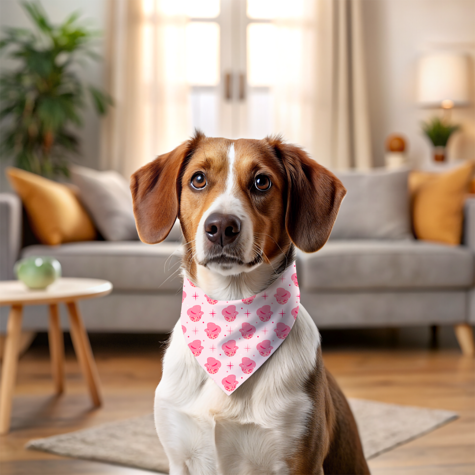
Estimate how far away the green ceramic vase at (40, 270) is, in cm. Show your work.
Edge pixels: (13, 270), (61, 270)
Physical span: about 18.0 cm
Span in pixels = 61 - 13 = 48 px
Focal length: about 570 px
Depth = focal length * physical span / span in pixels = 570 * 18.0 / 48 = 213.8 cm
